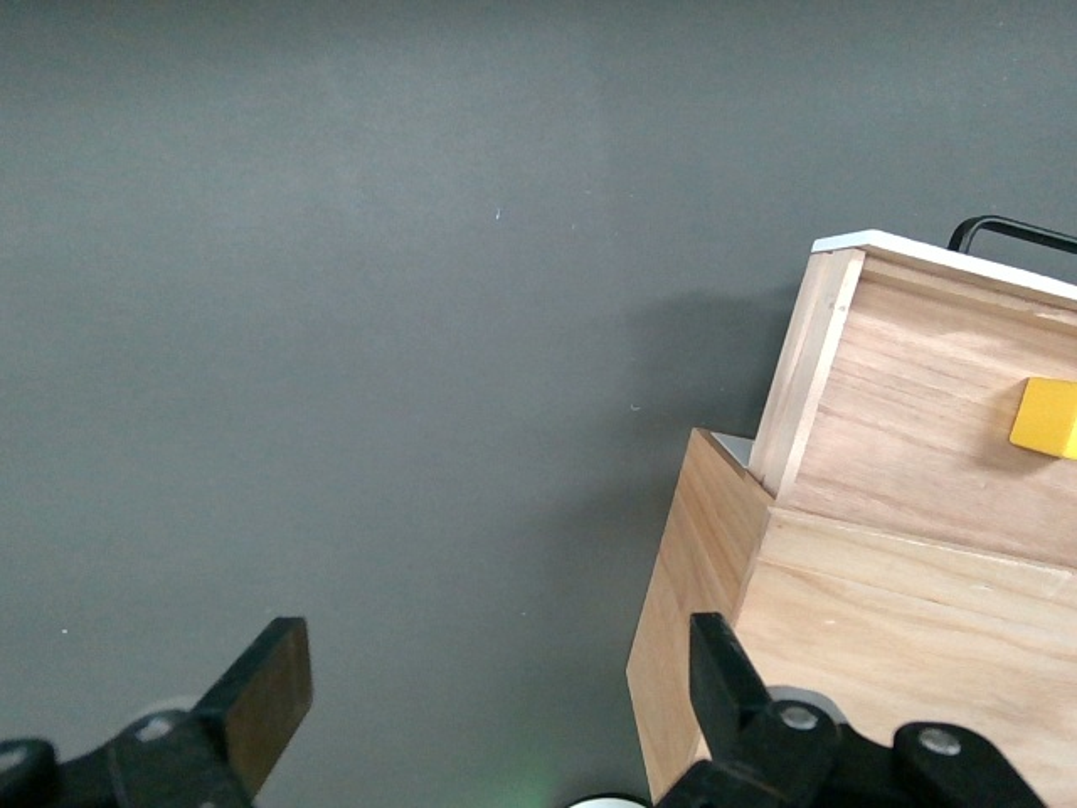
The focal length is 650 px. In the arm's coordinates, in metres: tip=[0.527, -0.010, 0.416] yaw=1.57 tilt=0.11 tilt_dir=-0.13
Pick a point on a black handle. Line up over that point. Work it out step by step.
Black handle: pixel (1003, 226)
Going straight down, the gripper lands at: (538, 387)
Error right in the picture ~ 0.308 m
Error up in the picture ~ 0.123 m
Picture right, in the arm's axes = (cos(yaw), sin(yaw)) = (cos(1.57), sin(1.57)) = (0.001, 1.000)
Picture up, in the arm's axes = (-sin(yaw), cos(yaw)) = (-1.000, 0.001)
Move = error right * picture right + error up * picture up = 0.308 * (0.001, 1.000) + 0.123 * (-1.000, 0.001) = (-0.123, 0.308) m
Goal = tip + move = (0.527, -0.010) + (-0.123, 0.308) = (0.404, 0.298) m
Distance to move = sqrt((-0.123)**2 + 0.308**2) = 0.332 m
Lined up to begin with (within 0.02 m)? 0.332 >= 0.02, so no
